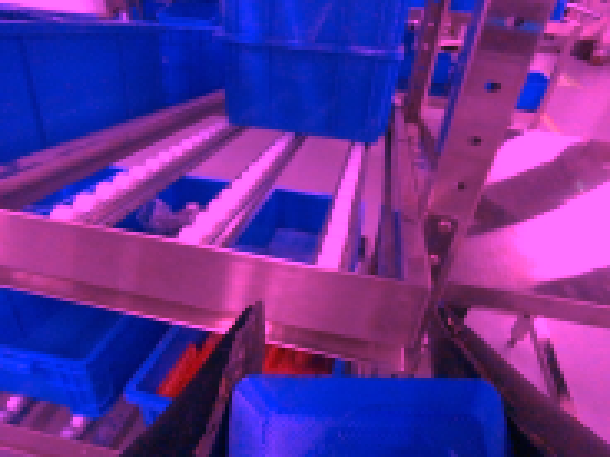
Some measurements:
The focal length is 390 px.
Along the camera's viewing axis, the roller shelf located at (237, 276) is 332 millimetres out.
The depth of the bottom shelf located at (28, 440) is 725 millimetres.
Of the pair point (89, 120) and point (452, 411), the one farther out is point (89, 120).
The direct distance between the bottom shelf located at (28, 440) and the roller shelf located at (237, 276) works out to 705 millimetres.
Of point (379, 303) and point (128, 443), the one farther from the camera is point (128, 443).
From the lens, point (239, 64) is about 721 millimetres away.
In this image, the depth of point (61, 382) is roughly 708 millimetres.
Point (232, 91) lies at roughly 749 millimetres from the camera.
